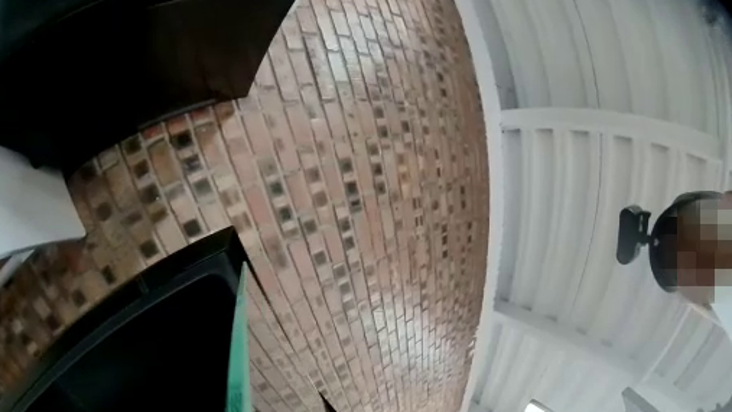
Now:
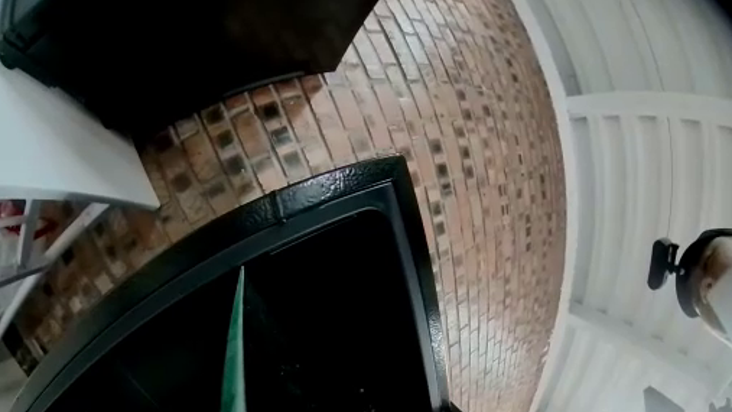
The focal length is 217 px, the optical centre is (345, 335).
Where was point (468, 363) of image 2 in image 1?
[390, 361]
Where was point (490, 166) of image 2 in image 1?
[404, 181]
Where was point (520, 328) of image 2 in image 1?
[441, 327]
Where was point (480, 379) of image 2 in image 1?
[405, 374]
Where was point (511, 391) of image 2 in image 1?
[440, 383]
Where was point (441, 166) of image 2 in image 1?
[350, 184]
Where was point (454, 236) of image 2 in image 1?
[364, 249]
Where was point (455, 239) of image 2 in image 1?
[365, 251]
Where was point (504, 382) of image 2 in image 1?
[431, 375]
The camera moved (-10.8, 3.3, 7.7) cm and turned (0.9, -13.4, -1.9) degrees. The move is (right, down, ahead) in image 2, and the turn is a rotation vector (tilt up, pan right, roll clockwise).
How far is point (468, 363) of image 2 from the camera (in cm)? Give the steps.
Same point in image 1: (390, 361)
Lens distortion: too large to triangulate
Depth ≈ 96.5 cm
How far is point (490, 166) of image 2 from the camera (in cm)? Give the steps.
Same point in image 1: (404, 181)
Lens distortion: too large to triangulate
Depth ≈ 56.1 cm
